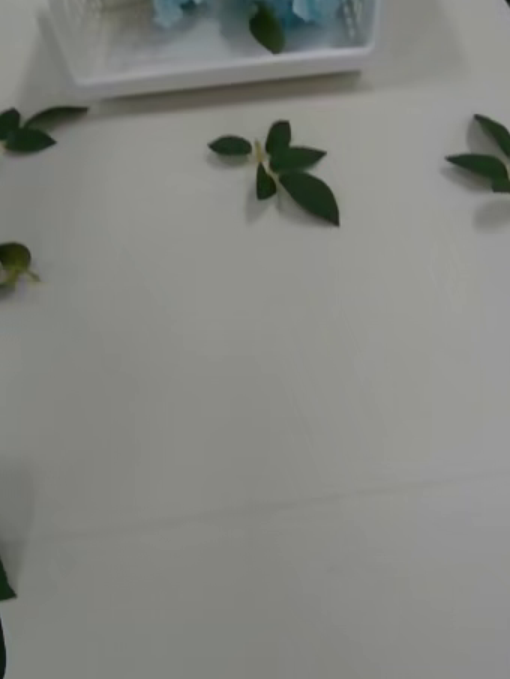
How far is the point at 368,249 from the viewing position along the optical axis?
1.714ft

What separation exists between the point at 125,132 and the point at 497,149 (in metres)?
0.389

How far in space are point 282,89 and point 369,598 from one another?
0.524 meters

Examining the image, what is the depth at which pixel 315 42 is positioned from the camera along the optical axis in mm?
668

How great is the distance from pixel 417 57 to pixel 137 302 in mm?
432

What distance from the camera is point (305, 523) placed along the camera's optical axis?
0.408 m

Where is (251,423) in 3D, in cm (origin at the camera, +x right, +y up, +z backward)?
(-0.3, -6.3, -44.8)

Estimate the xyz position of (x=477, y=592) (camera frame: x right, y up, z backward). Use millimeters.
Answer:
(139, -158, -376)

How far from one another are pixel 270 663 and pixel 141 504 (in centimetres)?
13.3

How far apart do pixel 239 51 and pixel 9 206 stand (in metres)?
0.321

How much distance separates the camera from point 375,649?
0.366 meters

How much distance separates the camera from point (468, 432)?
430 mm

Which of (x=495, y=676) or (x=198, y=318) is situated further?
(x=198, y=318)

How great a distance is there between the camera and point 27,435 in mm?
461

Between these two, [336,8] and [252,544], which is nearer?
[252,544]

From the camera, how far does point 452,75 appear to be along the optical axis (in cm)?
63.5

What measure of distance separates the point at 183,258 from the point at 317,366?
164 millimetres

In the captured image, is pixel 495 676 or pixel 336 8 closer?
pixel 495 676

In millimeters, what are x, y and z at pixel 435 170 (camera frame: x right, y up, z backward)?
(175, 165, -564)

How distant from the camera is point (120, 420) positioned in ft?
1.510

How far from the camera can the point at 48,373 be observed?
0.487 meters
